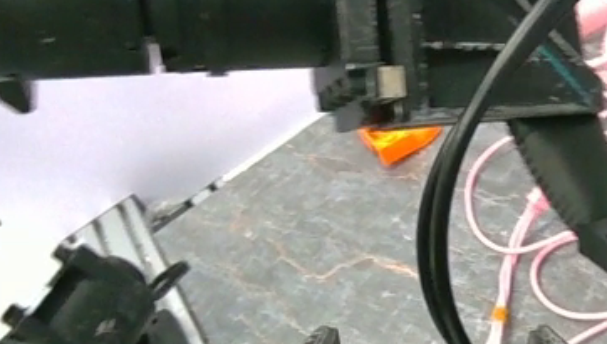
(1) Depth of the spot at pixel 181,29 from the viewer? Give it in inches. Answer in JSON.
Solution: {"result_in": 9.1}
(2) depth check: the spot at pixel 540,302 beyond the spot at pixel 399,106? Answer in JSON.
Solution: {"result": true}
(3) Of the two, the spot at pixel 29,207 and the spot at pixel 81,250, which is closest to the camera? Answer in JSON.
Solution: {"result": "spot at pixel 81,250"}
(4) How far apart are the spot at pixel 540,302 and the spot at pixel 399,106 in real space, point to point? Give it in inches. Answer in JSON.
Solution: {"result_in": 11.5}
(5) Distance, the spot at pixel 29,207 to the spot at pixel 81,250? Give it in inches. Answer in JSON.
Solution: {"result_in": 13.4}
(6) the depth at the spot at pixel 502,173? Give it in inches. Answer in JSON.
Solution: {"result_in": 22.8}
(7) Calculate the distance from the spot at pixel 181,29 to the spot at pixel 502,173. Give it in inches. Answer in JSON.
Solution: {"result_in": 15.8}
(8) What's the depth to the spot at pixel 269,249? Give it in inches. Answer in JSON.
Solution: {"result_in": 25.5}
